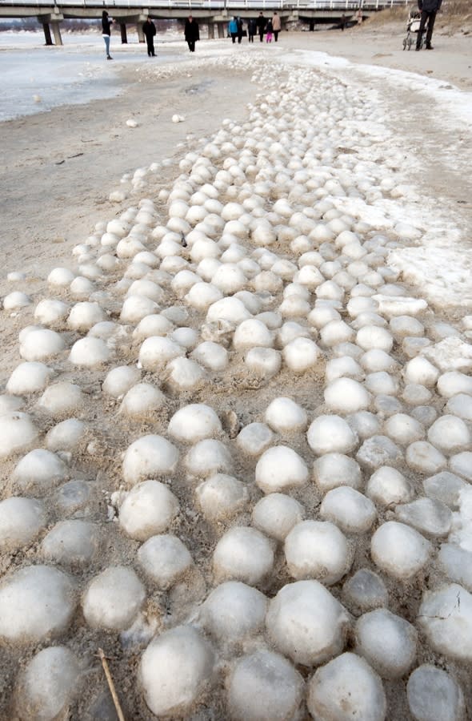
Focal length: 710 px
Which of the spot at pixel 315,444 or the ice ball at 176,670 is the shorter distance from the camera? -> The ice ball at 176,670.
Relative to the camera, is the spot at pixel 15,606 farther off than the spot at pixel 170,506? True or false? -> False.
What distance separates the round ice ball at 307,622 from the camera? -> 1.51 metres.
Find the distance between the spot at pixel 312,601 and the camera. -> 1.53 metres.
